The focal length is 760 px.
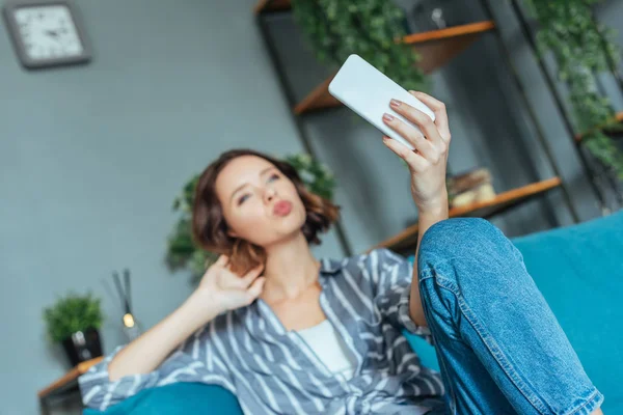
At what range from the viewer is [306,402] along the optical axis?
1.45 m

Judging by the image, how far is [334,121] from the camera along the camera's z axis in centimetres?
309

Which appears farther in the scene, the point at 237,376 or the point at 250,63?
the point at 250,63

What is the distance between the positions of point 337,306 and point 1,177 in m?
1.50

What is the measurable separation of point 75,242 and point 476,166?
1602 millimetres

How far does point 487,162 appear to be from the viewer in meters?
3.10

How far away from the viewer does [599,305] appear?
4.32ft

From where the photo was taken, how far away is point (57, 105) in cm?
268

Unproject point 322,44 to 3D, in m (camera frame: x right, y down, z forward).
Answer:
(0.04, -0.57, 2.66)

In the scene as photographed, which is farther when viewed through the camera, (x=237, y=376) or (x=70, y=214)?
(x=70, y=214)

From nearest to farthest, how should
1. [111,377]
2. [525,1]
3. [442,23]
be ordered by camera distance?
[111,377] → [525,1] → [442,23]

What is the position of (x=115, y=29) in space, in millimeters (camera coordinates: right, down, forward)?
(-735, -669, 2854)

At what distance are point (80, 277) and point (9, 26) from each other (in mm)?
918

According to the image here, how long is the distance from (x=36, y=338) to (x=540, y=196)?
183cm

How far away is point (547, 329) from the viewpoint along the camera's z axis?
2.97 feet

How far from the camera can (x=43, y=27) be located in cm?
270

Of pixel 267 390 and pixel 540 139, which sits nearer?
pixel 267 390

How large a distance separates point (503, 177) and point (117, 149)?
1.50 metres

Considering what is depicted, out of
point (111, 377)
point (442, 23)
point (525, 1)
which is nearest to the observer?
point (111, 377)

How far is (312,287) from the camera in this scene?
1.63 metres

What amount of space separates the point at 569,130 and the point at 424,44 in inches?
23.2

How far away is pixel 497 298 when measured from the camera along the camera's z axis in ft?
2.99

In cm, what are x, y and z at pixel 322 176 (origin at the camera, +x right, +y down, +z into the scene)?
(4, -11, 262)
